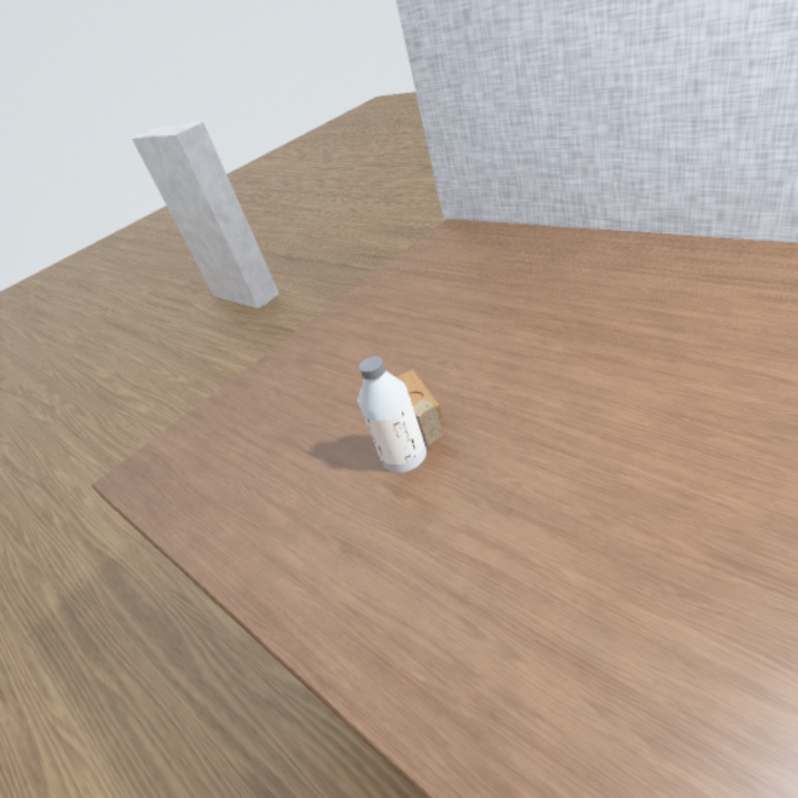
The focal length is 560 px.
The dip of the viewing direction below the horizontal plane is 37°.
